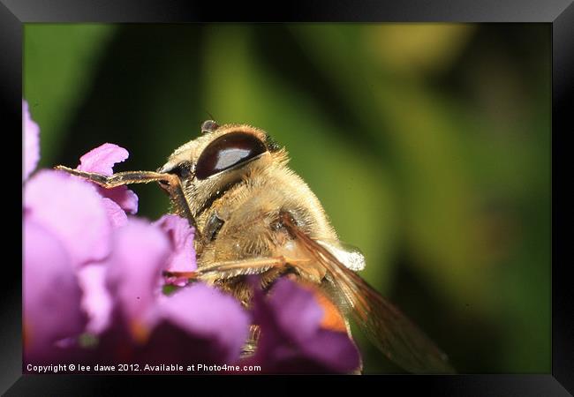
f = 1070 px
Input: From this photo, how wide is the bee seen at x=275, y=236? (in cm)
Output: The physical width of the bee seen at x=275, y=236 comes out to 0.5 cm.
